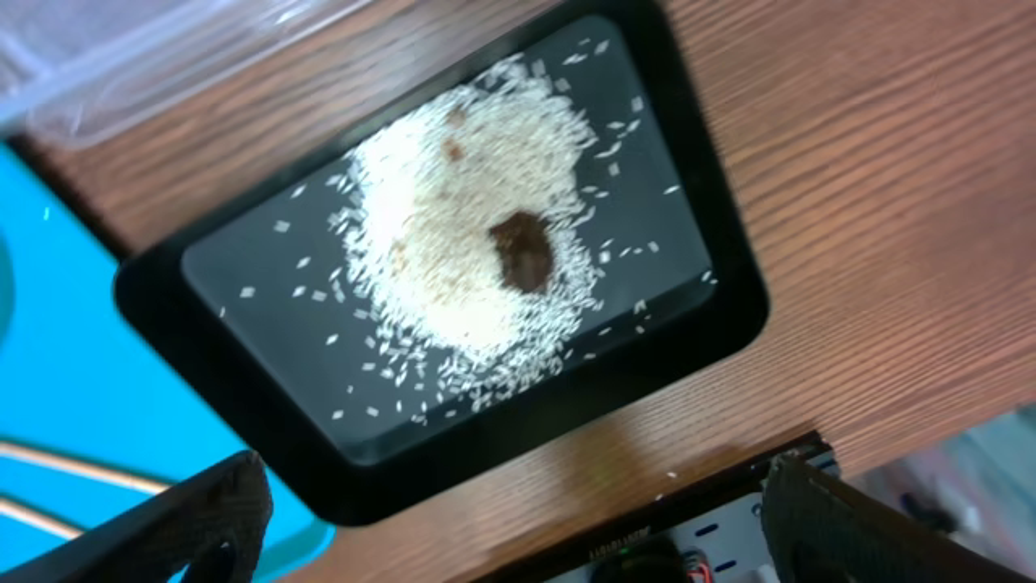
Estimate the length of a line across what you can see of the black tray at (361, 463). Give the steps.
Real size ≈ 19.3 cm
Edge pixels: (371, 118), (531, 447)
Apparent size = √((531 − 371)² + (447 − 118)²) = 366 px
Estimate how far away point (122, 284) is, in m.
0.232
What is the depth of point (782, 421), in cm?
34.8
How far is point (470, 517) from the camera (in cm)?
36.0
